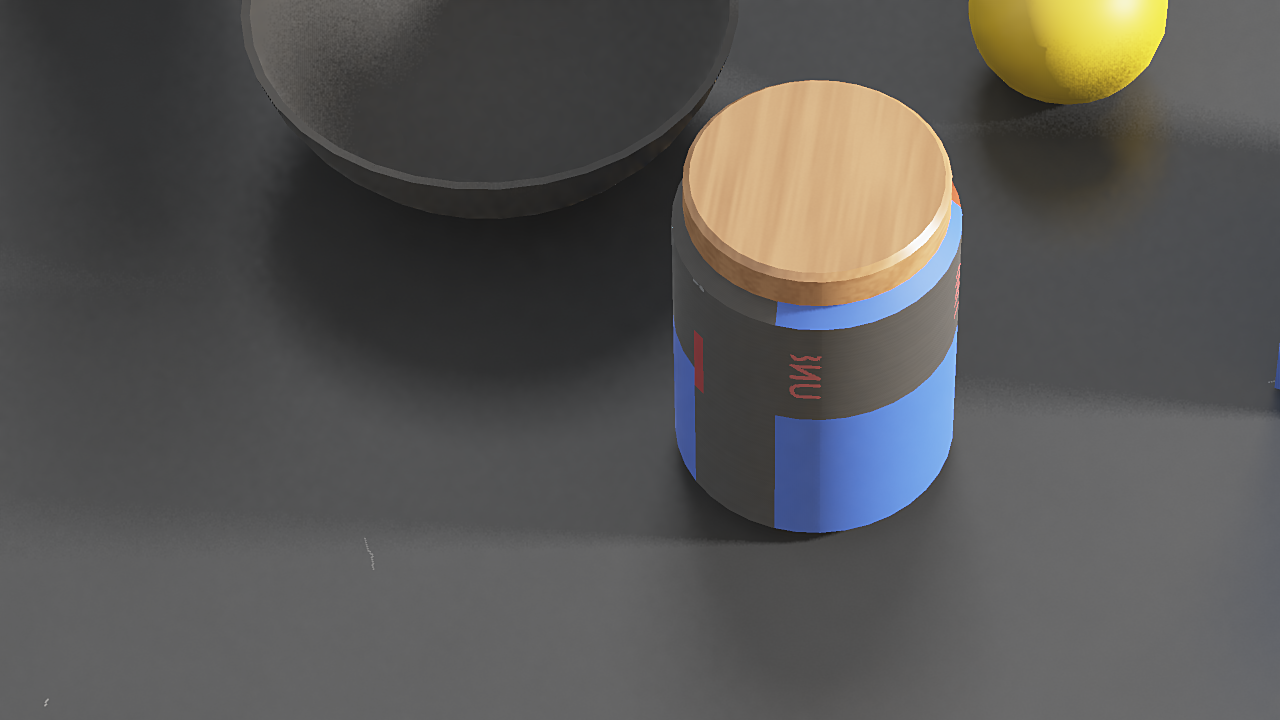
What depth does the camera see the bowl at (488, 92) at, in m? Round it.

1.8 meters

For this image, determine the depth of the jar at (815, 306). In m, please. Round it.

1.6 meters

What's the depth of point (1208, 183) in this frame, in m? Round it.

1.8 meters

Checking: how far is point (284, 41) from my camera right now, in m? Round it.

1.8 meters

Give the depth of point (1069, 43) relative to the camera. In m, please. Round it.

1.8 meters

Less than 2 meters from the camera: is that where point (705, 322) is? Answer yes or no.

Yes

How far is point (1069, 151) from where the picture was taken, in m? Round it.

1.8 meters

